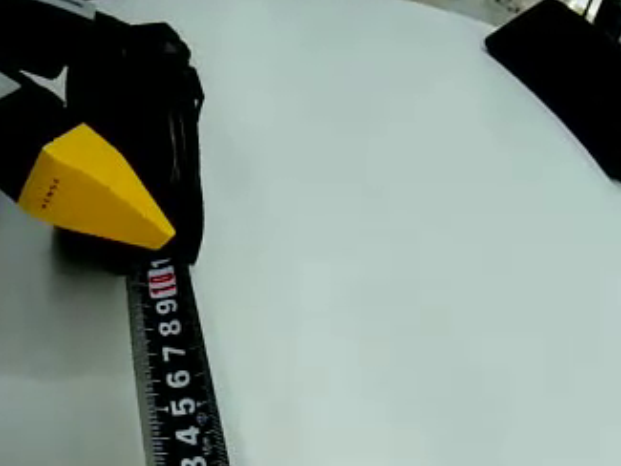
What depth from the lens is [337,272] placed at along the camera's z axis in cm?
17.2

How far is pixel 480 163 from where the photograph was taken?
0.24m

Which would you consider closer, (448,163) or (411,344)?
(411,344)

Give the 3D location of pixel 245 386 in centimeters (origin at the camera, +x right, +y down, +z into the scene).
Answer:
(-2.2, 5.4, 13.5)

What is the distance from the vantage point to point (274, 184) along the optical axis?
0.20 m

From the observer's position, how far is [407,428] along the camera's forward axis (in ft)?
0.45

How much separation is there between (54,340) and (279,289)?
3.66 inches

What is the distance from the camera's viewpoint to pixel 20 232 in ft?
0.51

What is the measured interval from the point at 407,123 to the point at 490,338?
0.14 metres

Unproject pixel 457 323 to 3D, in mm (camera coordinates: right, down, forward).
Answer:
(67, 36, 170)

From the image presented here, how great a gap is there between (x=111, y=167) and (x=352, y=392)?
0.12 metres

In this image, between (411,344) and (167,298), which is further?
(411,344)

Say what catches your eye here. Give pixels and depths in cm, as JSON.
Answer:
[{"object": "tape measure", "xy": [146, 94], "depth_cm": 14.0}]

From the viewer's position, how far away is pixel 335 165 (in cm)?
21.1

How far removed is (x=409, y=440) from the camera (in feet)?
0.44

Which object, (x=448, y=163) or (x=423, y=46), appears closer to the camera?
(x=448, y=163)

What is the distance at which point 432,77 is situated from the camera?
0.31 meters

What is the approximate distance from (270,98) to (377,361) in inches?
6.51
